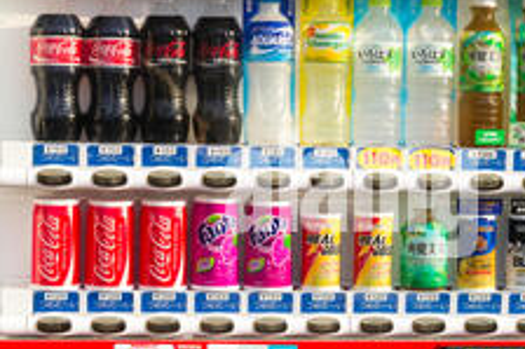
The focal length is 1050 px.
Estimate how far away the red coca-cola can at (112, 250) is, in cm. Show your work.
Endpoints: (110, 201), (108, 289)
Physical span: about 25.2 cm
Apparent span = sqrt((110 - 108)^2 + (289 - 201)^2) = 88 px
Depth = focal length * physical span / apparent span = 1050 * 25.2 / 88 = 300.7 cm
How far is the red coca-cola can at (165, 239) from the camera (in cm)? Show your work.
Endpoints: (164, 200), (161, 289)
Physical span: about 25.5 cm
Apparent span = sqrt((164 - 161)^2 + (289 - 200)^2) = 89 px
Depth = focal length * physical span / apparent span = 1050 * 25.5 / 89 = 300.8 cm
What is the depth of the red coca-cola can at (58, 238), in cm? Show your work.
Endpoints: (56, 200), (55, 288)
Physical span: about 24.9 cm
Apparent span = sqrt((56 - 55)^2 + (288 - 200)^2) = 88 px
Depth = focal length * physical span / apparent span = 1050 * 24.9 / 88 = 297.1 cm
